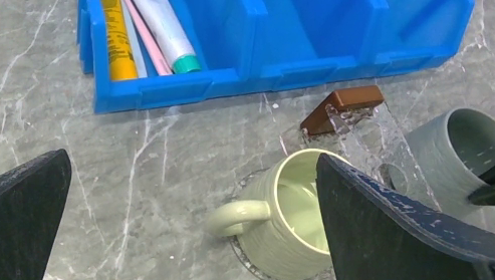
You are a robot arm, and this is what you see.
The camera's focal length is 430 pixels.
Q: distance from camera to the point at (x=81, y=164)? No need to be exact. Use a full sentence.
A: The depth of the point at (x=81, y=164) is 0.39 m.
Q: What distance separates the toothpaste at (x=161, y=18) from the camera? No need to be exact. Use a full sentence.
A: From the lens, the toothpaste at (x=161, y=18) is about 0.46 m away.
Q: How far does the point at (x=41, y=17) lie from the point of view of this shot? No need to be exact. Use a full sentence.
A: Along the camera's viewing axis, the point at (x=41, y=17) is 0.44 m out.
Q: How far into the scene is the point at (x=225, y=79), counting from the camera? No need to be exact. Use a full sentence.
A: Seen from the camera, the point at (x=225, y=79) lies at a depth of 0.42 m.
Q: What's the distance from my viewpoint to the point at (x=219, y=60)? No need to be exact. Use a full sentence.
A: The picture puts the point at (x=219, y=60) at a depth of 0.46 m.
